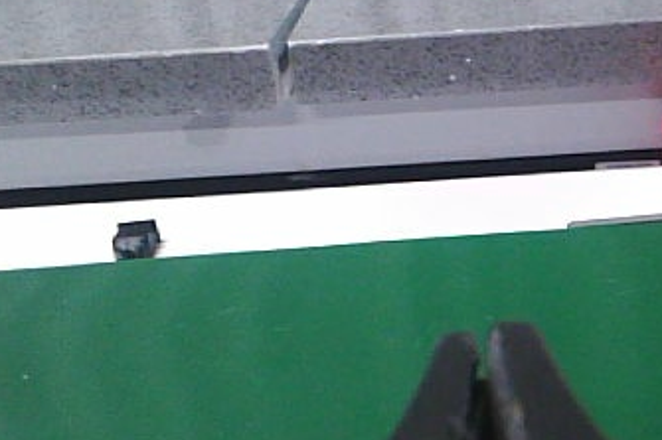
**Question:** Pushing it away from the image centre, which direction does the green conveyor belt @ (163, 409) go: right or left?
**Answer:** Left.

**Question:** After a pan to centre the green conveyor belt @ (163, 409) that stops halfway, on which side of centre does the green conveyor belt @ (163, 409) remain, right or left?
**Answer:** Left.

